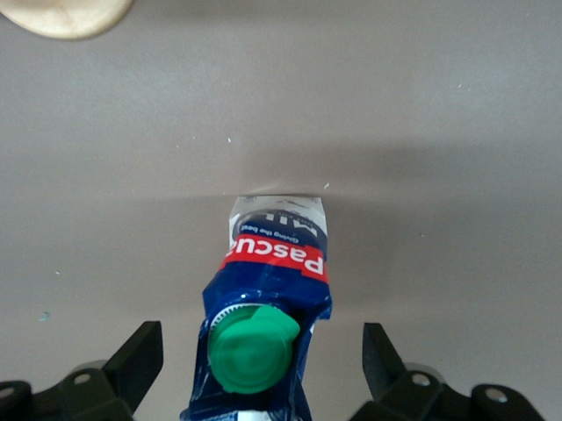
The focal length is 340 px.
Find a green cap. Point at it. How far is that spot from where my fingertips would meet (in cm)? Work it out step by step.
Where the fingertips would meet: pixel (262, 342), depth ≈ 16.4 cm
Green cap: pixel (250, 342), depth ≈ 12.5 cm
Forward = object depth − fingertip depth = 12.5 − 16.4 = -3.9 cm
Right of the fingertips ≈ -0.2 cm
Down from the fingertips ≈ -1.5 cm
Total distance = √(forward² + right² + down²) = √((-3.9)² + (-0.2)² + (-1.5)²) = 4.2 cm
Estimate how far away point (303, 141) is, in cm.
29.3
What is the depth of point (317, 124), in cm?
29.0
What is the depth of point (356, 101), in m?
0.286
